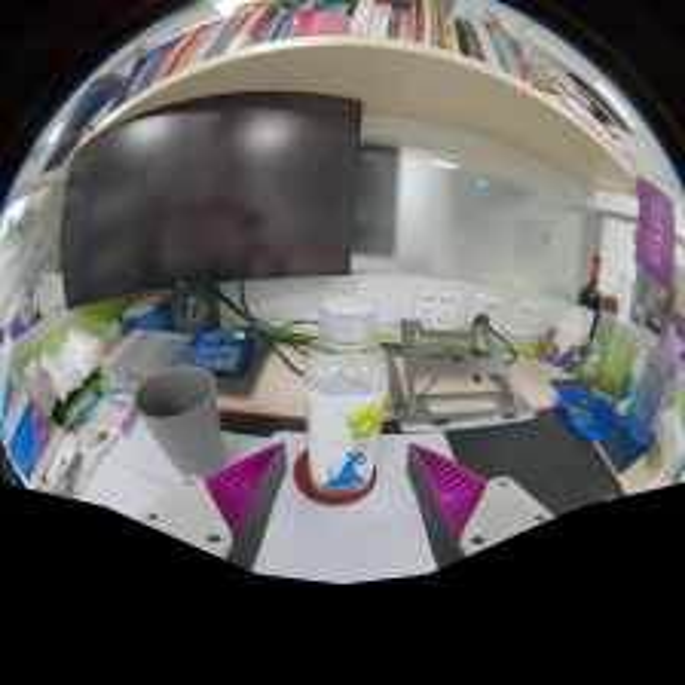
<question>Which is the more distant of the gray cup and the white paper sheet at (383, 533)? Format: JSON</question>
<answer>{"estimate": "gray cup"}</answer>
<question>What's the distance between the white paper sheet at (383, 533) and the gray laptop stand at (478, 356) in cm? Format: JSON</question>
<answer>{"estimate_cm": 43.2}</answer>
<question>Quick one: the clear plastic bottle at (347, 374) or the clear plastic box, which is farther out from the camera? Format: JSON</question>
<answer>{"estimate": "clear plastic box"}</answer>
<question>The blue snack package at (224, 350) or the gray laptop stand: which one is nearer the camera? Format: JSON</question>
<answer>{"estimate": "blue snack package"}</answer>
